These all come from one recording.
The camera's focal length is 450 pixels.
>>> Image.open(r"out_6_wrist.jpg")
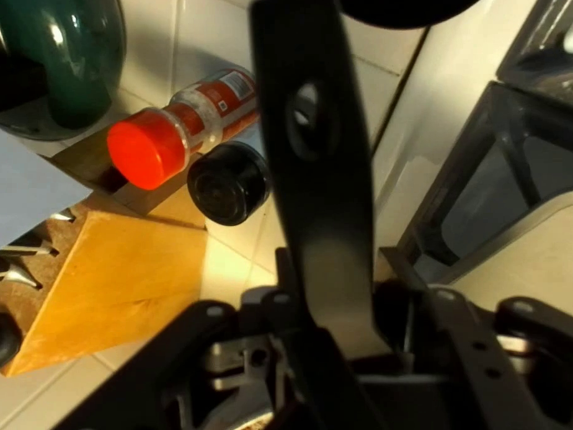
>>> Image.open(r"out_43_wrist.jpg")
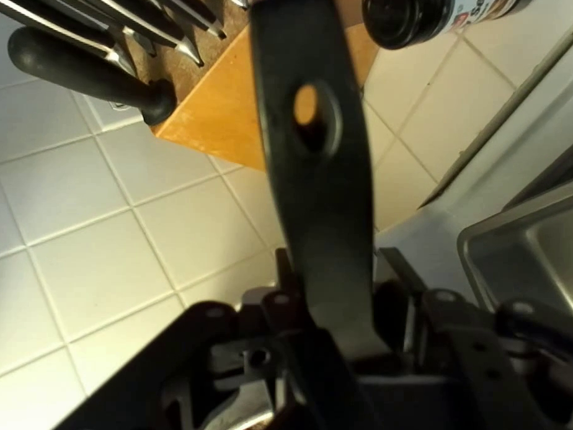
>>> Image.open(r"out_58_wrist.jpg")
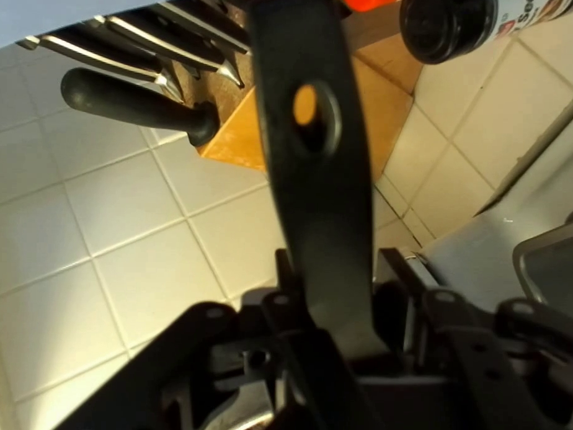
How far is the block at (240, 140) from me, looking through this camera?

0.367 m

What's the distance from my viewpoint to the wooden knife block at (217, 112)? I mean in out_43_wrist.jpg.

0.363 m

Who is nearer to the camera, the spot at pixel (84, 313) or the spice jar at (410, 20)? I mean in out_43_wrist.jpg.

the spice jar at (410, 20)

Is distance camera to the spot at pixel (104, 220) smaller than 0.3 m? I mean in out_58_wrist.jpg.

no

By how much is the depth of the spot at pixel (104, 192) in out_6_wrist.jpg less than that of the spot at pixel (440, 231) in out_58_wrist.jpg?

0.139 m

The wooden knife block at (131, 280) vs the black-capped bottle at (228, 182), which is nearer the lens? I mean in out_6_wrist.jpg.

the black-capped bottle

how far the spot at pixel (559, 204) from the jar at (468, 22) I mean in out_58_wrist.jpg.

0.197 m

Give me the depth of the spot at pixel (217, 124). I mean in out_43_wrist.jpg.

0.373 m

